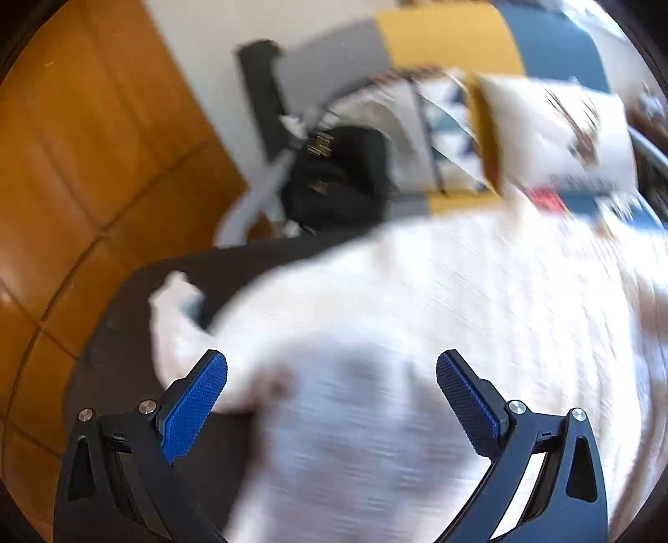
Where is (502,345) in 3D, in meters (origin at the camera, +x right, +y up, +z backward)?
(0.107, -0.041, -0.130)

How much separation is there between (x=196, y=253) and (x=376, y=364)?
396mm

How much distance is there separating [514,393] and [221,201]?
4.151 ft

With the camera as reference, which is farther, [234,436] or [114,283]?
[114,283]

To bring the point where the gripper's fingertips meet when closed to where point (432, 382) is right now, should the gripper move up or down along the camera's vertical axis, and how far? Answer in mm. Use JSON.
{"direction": "down", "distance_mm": 28}

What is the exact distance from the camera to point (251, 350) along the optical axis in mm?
191

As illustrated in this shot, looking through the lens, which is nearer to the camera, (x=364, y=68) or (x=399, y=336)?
(x=399, y=336)

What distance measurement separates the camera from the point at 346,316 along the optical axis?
18.7 cm

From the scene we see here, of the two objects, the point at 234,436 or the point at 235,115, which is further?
the point at 235,115

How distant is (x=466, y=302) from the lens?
0.515 ft

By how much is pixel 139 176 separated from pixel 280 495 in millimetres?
1037

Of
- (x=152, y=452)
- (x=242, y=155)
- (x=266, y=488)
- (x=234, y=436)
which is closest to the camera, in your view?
(x=152, y=452)

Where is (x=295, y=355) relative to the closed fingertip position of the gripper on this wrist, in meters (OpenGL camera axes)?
(-0.024, -0.019, -0.045)

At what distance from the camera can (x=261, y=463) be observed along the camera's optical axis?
0.141 m

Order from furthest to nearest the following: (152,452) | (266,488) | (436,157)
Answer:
(436,157), (266,488), (152,452)

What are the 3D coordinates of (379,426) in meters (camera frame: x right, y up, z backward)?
(0.030, -0.088, -0.134)

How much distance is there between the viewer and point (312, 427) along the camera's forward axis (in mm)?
143

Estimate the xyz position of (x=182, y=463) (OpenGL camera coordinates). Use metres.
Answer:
(-0.130, -0.163, -0.157)

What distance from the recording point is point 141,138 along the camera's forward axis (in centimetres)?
68.6

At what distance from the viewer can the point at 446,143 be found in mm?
490

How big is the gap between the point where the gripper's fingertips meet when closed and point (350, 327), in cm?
5.1

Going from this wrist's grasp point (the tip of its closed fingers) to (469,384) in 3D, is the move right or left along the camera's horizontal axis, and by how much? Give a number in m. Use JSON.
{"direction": "right", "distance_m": 0.050}

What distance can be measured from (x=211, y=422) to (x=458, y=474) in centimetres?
19.2

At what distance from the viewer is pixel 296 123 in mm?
631

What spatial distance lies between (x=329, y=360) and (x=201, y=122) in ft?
4.175

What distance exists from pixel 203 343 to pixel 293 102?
2.516 ft

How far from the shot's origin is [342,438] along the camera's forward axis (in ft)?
0.442
